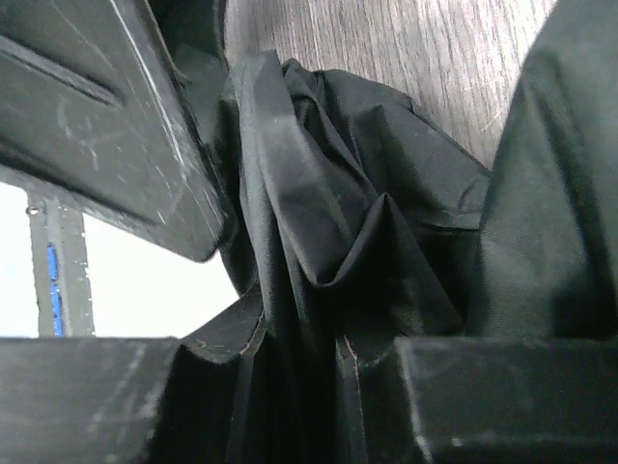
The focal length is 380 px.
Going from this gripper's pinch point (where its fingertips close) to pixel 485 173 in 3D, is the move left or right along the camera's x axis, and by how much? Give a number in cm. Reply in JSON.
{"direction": "right", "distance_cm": 5.8}

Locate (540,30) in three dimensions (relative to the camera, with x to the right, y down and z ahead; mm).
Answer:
(66, -58, 108)

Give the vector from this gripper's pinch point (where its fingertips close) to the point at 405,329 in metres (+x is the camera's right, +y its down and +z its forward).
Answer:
(0.025, 0.005, -0.059)

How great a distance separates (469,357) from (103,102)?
79 mm

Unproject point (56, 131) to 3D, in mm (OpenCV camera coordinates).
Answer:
(-52, -20, 77)

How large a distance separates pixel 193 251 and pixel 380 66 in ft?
0.350

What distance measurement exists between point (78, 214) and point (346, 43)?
255 mm

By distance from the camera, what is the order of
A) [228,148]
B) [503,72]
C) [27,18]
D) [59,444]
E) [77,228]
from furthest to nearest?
1. [77,228]
2. [503,72]
3. [228,148]
4. [27,18]
5. [59,444]

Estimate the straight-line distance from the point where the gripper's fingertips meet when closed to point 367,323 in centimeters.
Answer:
6.1

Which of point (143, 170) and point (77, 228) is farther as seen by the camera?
point (77, 228)

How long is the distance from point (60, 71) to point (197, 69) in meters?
0.098

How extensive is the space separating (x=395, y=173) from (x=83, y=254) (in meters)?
0.269

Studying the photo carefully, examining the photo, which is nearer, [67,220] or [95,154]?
[95,154]

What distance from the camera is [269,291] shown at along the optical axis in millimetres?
83

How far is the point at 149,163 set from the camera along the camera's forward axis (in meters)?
0.078

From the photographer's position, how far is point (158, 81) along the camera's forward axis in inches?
2.92

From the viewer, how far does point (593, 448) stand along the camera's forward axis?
0.029 metres

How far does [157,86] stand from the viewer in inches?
2.93

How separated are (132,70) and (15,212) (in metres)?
0.407

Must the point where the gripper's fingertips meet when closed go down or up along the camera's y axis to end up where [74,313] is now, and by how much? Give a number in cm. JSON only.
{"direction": "down", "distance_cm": 4.9}

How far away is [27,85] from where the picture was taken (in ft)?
0.244

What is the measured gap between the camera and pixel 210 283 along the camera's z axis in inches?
8.17

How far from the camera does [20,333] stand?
0.380 meters

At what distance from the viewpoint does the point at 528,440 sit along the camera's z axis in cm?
3.0

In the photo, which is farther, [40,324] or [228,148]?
[40,324]

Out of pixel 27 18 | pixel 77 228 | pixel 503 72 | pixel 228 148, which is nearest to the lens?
pixel 27 18

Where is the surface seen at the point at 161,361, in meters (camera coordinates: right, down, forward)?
(-0.016, 0.014, 0.040)
